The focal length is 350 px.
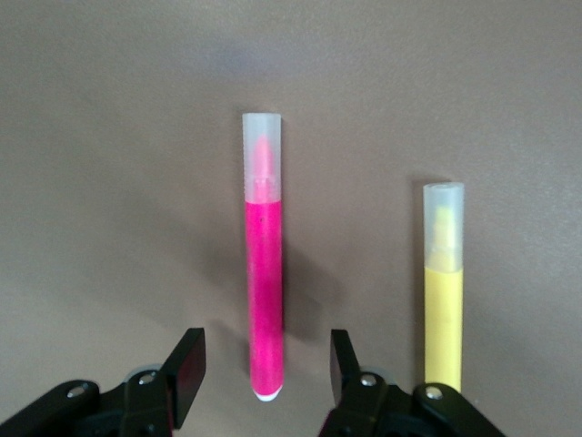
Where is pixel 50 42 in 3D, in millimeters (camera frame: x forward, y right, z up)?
(145, -101, 74)

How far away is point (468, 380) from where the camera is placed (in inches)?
6.60

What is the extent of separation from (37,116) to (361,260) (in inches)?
6.16

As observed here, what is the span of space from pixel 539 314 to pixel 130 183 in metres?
0.193

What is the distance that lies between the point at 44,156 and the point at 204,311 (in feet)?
0.335

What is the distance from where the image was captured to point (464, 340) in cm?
16.3

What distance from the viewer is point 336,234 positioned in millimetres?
155

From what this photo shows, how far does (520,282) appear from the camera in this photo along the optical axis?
0.153m

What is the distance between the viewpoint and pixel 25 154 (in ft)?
0.520

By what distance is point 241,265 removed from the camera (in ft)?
0.535

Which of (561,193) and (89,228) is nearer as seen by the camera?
(561,193)

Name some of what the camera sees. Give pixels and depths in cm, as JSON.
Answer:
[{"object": "yellow pen", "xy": [443, 291], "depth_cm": 14.8}]

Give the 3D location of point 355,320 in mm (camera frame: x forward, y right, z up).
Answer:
(165, 29, -47)

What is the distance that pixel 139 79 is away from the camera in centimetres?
14.6

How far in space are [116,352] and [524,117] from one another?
21.7 cm

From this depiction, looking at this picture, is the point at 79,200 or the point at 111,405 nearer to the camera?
the point at 111,405

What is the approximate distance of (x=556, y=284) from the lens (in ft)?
0.499

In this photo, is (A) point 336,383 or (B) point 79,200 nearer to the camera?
(A) point 336,383
